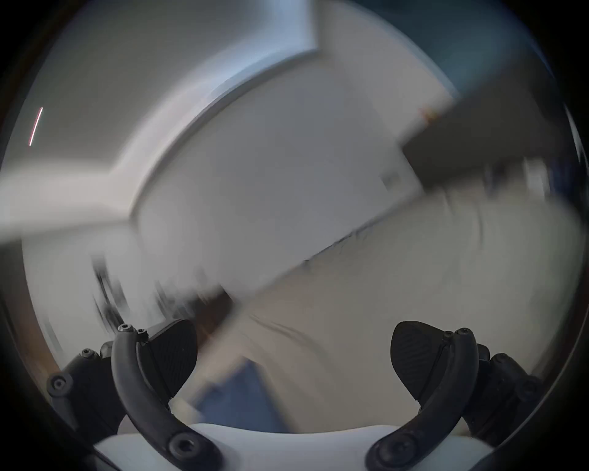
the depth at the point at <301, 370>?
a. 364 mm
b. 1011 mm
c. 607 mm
a. 364 mm
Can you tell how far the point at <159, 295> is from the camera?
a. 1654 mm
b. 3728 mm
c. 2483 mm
a. 1654 mm
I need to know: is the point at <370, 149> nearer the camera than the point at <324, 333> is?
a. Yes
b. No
b. No
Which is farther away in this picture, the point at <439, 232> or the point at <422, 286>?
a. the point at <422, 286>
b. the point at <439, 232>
b. the point at <439, 232>
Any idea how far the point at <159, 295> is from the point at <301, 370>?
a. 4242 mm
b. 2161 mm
b. 2161 mm
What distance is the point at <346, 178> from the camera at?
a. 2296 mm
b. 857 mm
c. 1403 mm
c. 1403 mm
